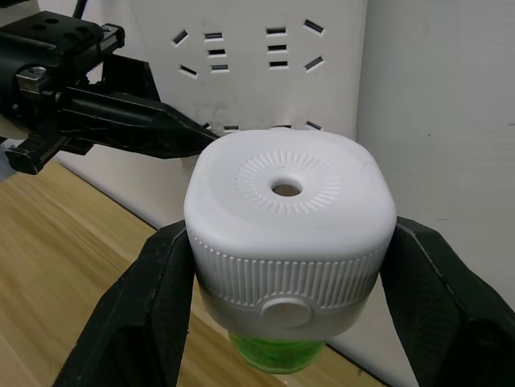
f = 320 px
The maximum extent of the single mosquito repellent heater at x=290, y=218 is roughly 7.5 centimetres.
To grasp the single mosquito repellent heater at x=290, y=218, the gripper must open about 5.1 centimetres.
